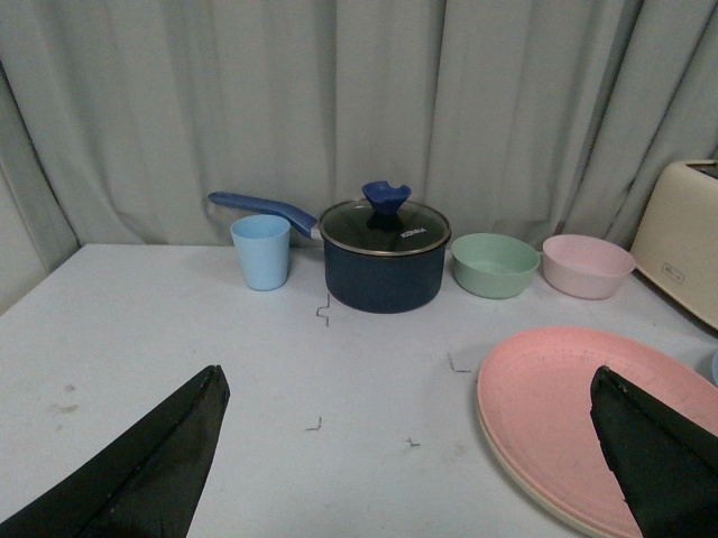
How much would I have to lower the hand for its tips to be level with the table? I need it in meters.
The drop is 0.258 m.
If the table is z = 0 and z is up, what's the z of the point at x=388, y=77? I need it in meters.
Its height is 0.259 m.
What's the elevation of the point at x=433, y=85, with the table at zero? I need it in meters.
Its height is 0.250 m.
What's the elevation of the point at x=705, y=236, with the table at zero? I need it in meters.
It's 0.102 m up.
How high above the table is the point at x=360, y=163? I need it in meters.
It's 0.148 m up.
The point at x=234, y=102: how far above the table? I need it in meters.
Its height is 0.227 m.
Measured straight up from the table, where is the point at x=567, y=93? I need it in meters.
Its height is 0.242 m.
